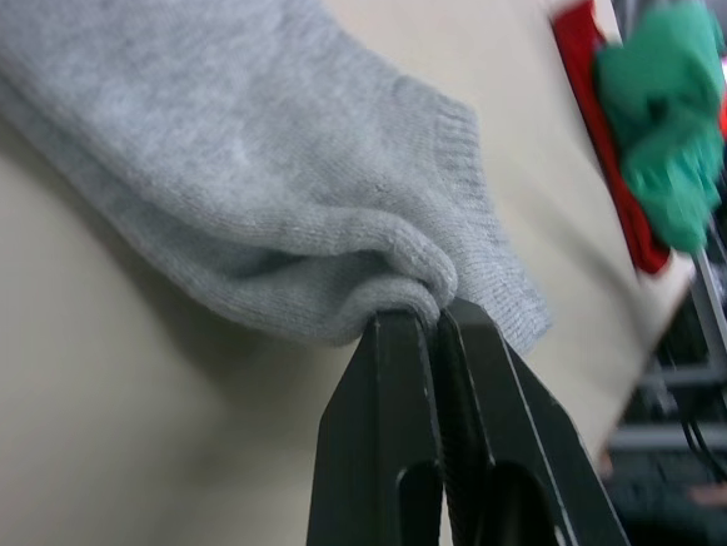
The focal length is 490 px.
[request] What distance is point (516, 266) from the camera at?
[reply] Approx. 13.4 cm.
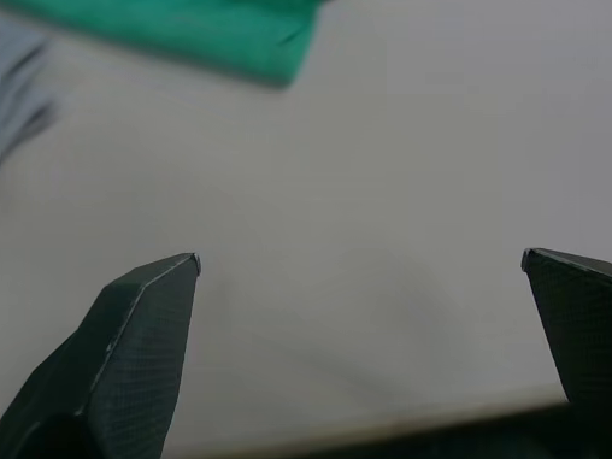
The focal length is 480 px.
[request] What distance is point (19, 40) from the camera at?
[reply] Approx. 17.4 cm.
